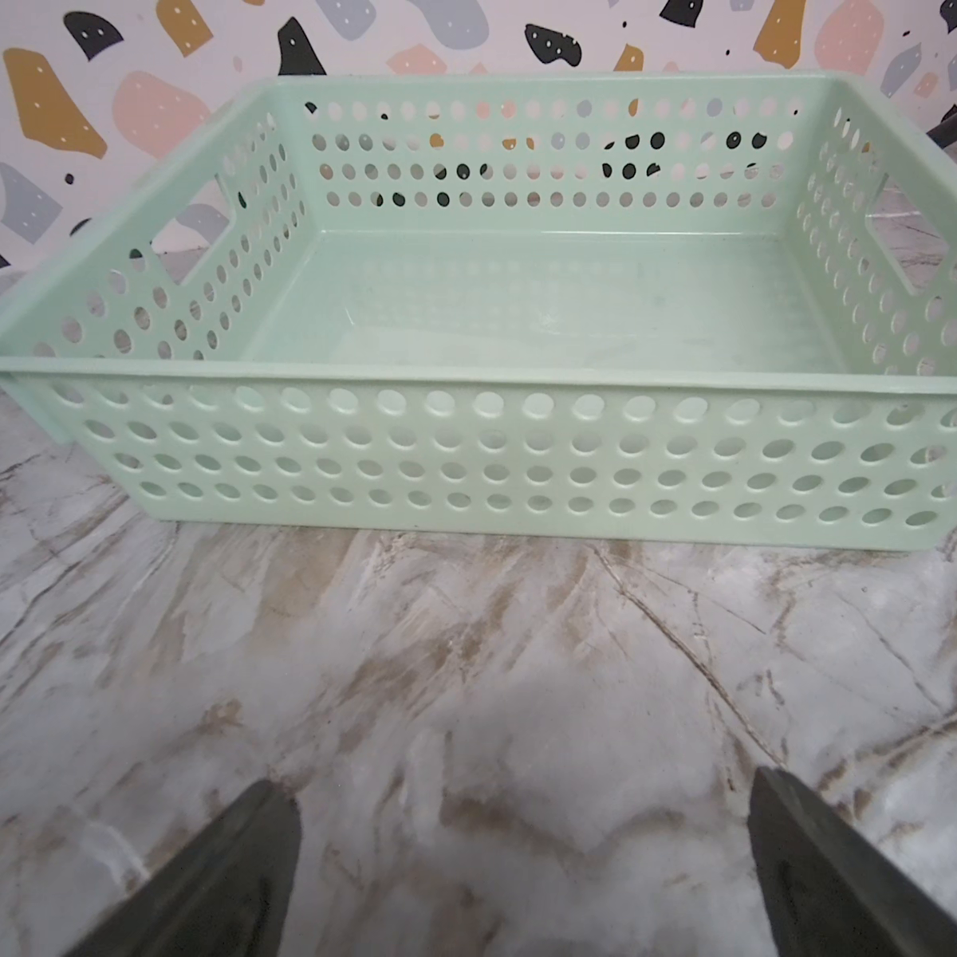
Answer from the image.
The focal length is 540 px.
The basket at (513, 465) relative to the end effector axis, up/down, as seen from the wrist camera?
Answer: up by 1.8 cm
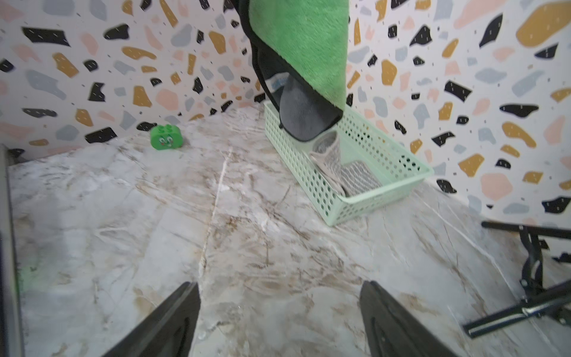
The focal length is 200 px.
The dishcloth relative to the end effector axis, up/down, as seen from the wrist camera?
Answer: up by 10.9 cm
